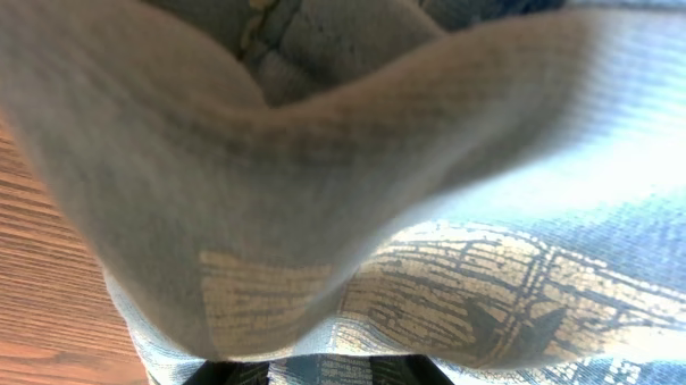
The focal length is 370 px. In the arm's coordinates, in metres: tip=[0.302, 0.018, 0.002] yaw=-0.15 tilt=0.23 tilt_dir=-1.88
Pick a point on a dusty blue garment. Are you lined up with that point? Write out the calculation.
Dusty blue garment: at (359, 177)
Spot straight below the gripper: (320, 336)
Offset right in the picture: about 0.007 m
Offset up in the picture: about 0.046 m
Picture right, in the arm's axes = (cos(yaw), sin(yaw)) = (cos(-0.15), sin(-0.15)) = (0.989, -0.149)
Picture up, in the arm's axes = (-sin(yaw), cos(yaw)) = (0.149, 0.989)
Move = offset right * picture right + offset up * picture up = 0.007 * (0.989, -0.149) + 0.046 * (0.149, 0.989) = (0.014, 0.044) m
New position = tip + move = (0.302, 0.018) + (0.014, 0.044) = (0.316, 0.062) m
Distance to move = sqrt(0.014^2 + 0.044^2) = 0.046 m
Lined up (within 0.02 m)? 0.046 >= 0.02, so no
